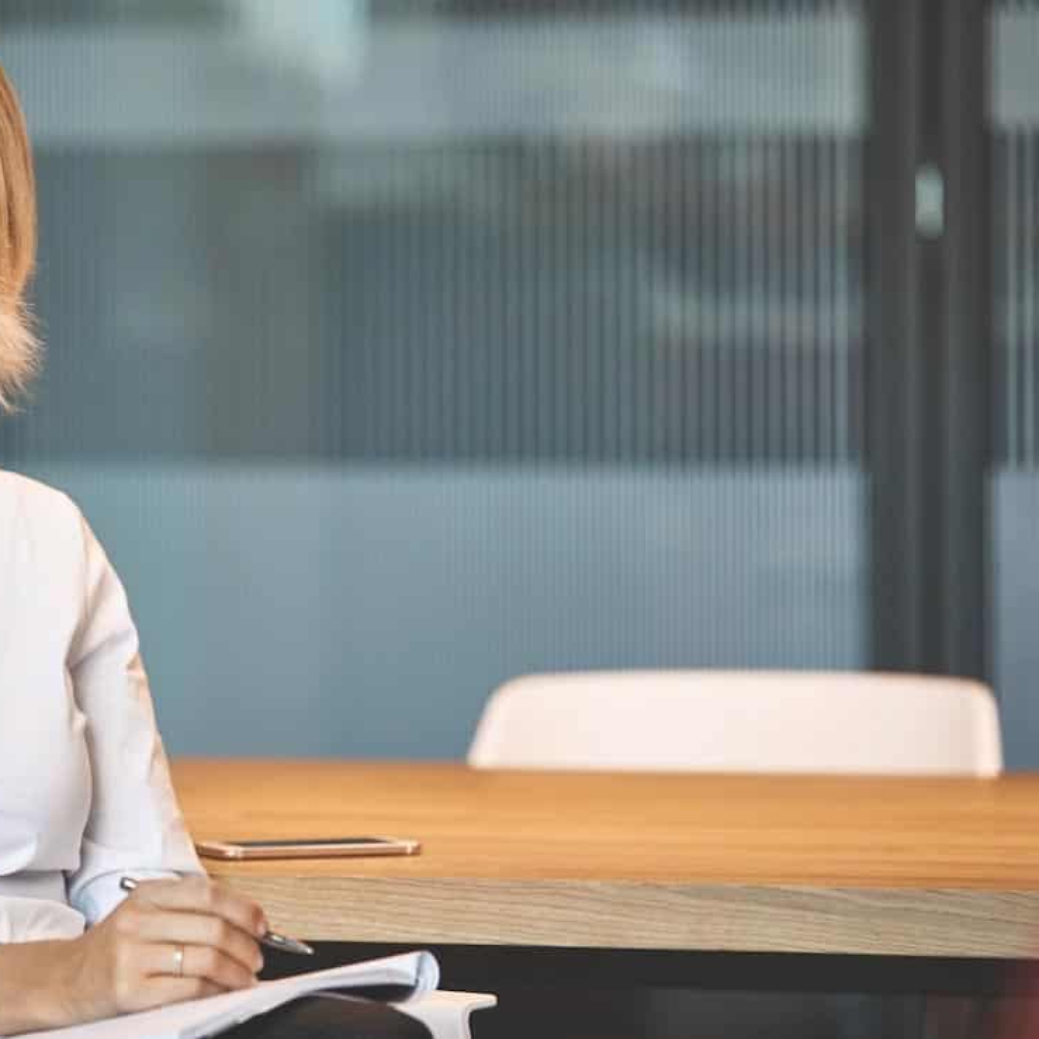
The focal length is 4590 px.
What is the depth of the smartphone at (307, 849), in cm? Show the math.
Edge pixels: (197, 852), (421, 846)
Physical span across the line of sight ≈ 13.1 cm
Span in pixels = √((421 - 197)² + (852 - 846)²) = 224 px
Distance = focal length · physical span / span in pixels = 4590 · 13.1 / 224 = 268.4 cm
